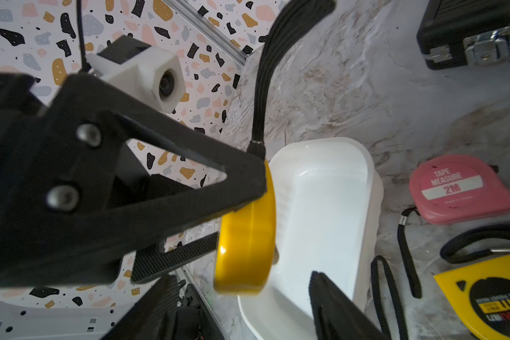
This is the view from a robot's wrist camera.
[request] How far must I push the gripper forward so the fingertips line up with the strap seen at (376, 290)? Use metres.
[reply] 0.069 metres
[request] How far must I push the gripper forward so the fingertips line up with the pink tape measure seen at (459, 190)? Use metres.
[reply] 0.090 metres
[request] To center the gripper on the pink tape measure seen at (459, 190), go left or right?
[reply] right
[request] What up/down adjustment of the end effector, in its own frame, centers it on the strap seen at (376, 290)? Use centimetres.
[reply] down 10.7 centimetres
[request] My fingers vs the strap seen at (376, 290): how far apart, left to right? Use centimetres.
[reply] right 13.8 centimetres
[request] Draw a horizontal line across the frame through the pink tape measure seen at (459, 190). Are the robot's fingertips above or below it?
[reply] below
